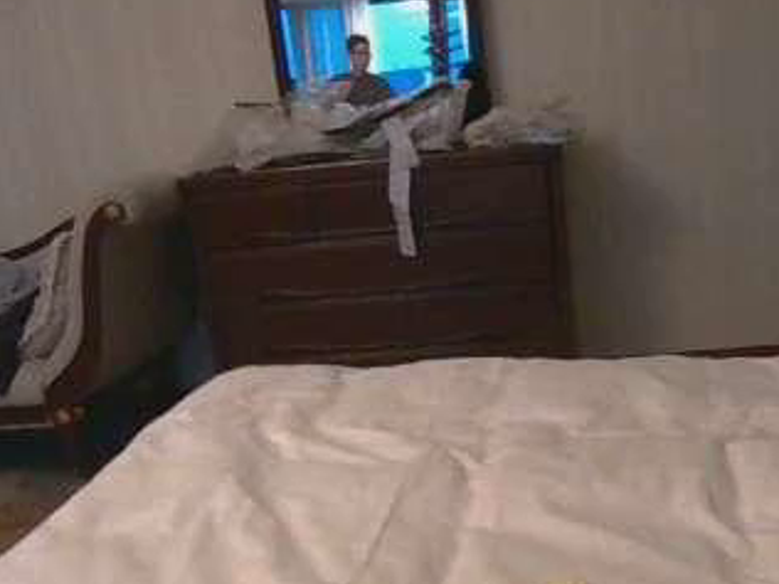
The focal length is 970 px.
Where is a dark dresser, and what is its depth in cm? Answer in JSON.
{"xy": [304, 274], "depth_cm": 300.8}
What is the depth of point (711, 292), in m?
3.478
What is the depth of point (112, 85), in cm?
333.9
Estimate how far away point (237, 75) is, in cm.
331.1
